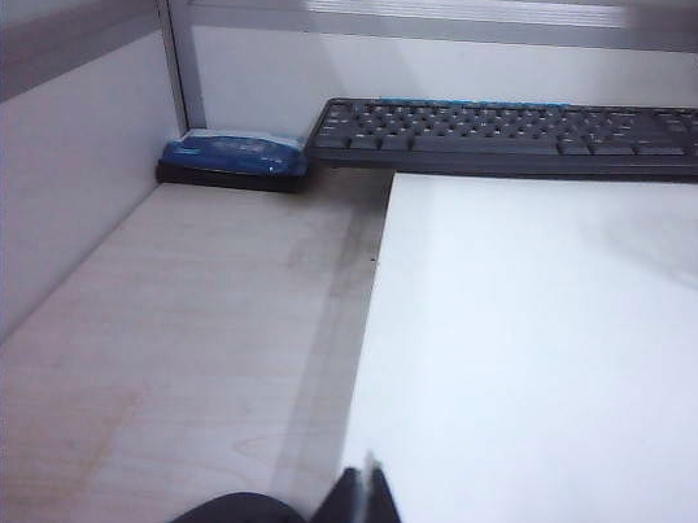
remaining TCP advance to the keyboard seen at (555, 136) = 389 mm
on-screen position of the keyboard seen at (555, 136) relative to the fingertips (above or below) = above
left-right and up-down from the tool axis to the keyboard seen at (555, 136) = 110 mm to the right; 67 mm down
